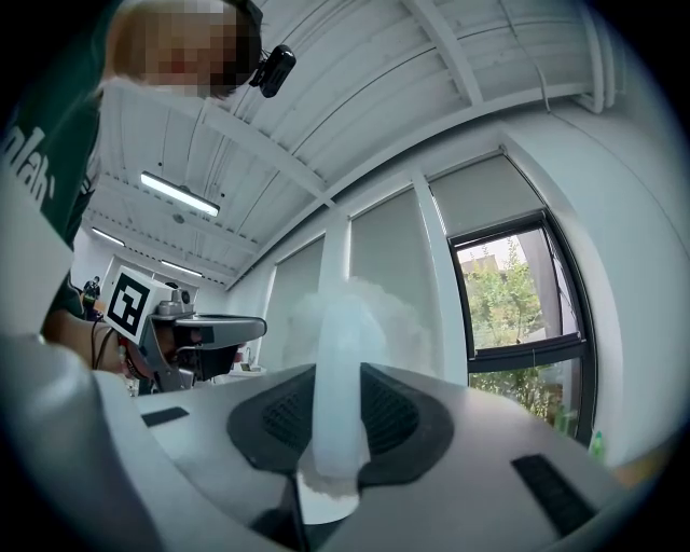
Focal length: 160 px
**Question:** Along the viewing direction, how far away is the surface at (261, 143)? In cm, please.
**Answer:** 118.3 centimeters

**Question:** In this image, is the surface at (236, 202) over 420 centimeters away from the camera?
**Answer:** Nope

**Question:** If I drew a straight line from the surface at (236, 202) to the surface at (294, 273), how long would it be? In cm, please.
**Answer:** 133.9 centimeters

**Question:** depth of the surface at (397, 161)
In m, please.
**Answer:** 1.332 meters

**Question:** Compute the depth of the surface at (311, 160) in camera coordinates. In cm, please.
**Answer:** 147.4 centimeters

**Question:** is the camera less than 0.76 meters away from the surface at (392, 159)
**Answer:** Nope

